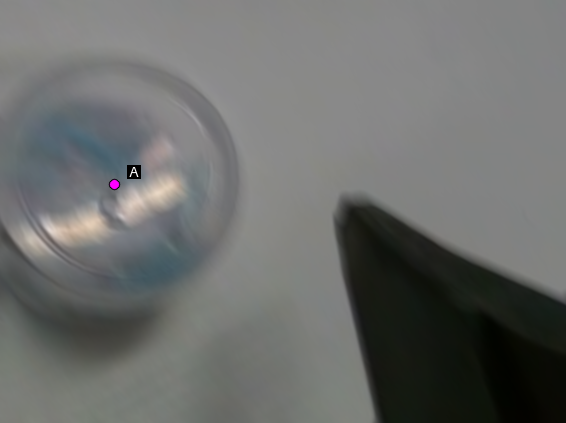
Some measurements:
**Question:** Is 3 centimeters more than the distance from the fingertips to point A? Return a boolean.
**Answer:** True

